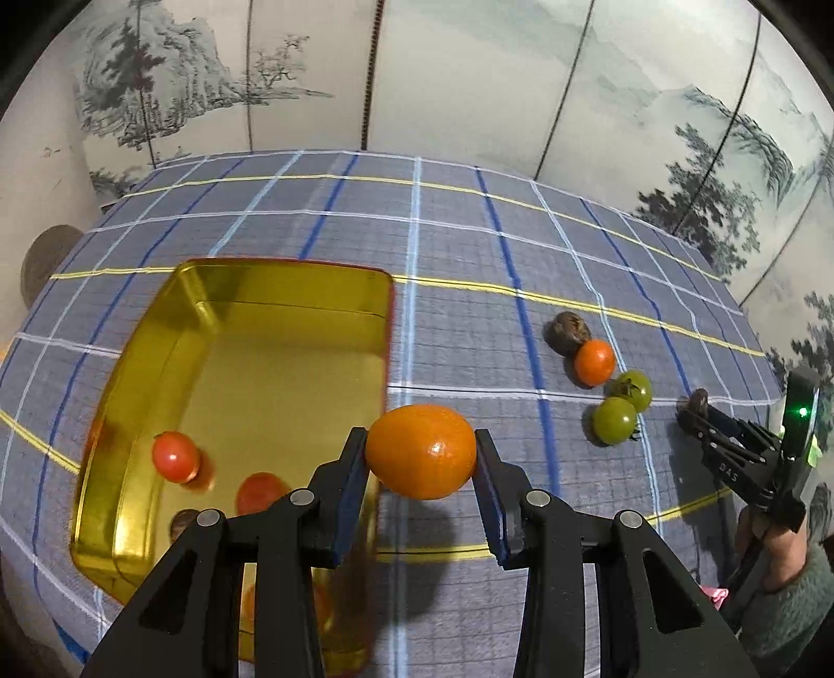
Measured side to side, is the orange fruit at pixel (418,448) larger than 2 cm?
yes
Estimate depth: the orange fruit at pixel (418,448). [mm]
about 97 mm
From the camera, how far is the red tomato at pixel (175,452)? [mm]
about 136 mm
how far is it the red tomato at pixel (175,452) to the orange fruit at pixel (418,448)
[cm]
about 14.5 cm
